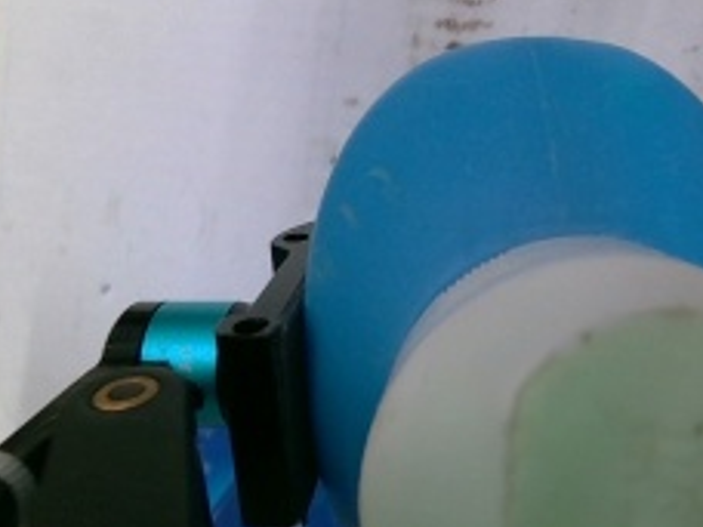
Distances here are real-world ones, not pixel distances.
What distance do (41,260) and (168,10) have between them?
15.5cm

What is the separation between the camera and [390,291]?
0.08 meters

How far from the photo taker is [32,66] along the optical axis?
38.9 centimetres

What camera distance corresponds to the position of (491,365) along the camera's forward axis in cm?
5.7

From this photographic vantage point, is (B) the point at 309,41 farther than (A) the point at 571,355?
Yes

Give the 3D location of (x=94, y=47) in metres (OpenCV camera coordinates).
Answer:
(-0.134, -0.115, 0.379)

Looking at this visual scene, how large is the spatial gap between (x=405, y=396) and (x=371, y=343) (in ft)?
0.07

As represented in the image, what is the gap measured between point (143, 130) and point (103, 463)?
33.5cm

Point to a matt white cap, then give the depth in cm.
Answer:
(608,445), 5.4 cm

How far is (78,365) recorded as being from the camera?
40.7cm

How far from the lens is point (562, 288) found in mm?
58

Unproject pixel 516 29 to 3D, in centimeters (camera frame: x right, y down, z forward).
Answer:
(8.3, -11.8, 32.5)

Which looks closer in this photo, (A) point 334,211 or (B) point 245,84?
(A) point 334,211

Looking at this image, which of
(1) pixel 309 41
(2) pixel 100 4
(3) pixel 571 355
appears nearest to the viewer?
(3) pixel 571 355

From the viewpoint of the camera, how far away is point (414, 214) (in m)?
0.08

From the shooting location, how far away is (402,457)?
60 mm

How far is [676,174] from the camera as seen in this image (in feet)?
0.26

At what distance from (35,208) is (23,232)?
0.02 metres
